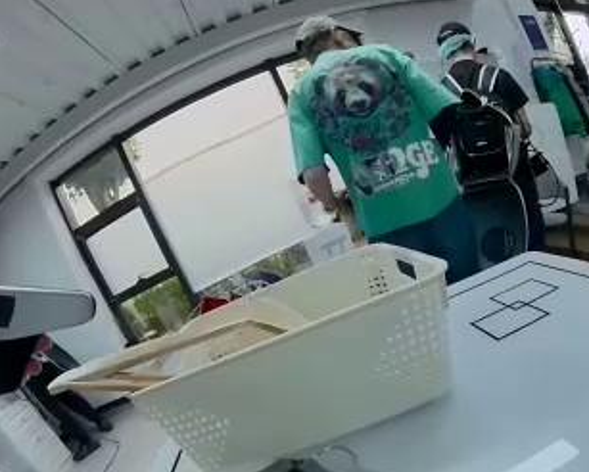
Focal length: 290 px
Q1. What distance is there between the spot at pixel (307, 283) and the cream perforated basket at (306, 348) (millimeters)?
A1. 241 millimeters

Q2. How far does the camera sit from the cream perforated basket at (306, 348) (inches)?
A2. 9.5 inches

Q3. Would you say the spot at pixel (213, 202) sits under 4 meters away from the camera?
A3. yep

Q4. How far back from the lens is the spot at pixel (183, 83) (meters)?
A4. 2.681 meters

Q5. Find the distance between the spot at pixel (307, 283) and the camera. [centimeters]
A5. 48.1 centimeters

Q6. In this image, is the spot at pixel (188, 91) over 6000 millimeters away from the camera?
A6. nope

